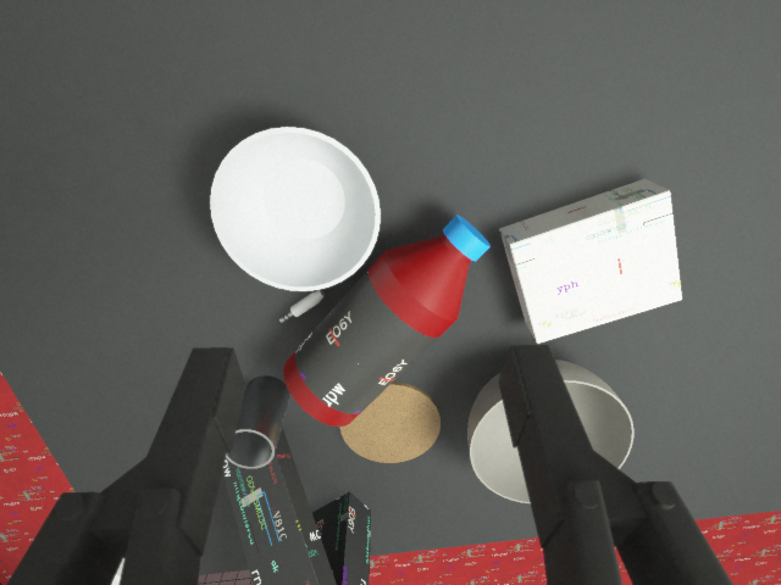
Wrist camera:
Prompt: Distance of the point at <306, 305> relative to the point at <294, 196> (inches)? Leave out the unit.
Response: 3.2

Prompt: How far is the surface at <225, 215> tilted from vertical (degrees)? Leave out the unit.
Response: 16

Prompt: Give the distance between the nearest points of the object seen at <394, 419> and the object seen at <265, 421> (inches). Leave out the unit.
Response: 1.8

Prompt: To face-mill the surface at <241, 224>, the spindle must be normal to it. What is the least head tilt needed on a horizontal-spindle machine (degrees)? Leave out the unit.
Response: 32

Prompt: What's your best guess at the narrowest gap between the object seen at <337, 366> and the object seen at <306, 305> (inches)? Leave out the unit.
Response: 0.6

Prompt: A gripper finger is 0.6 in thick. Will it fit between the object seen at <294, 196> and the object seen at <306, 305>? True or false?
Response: True.

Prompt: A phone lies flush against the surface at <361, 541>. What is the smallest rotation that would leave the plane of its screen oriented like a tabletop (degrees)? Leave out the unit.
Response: 90

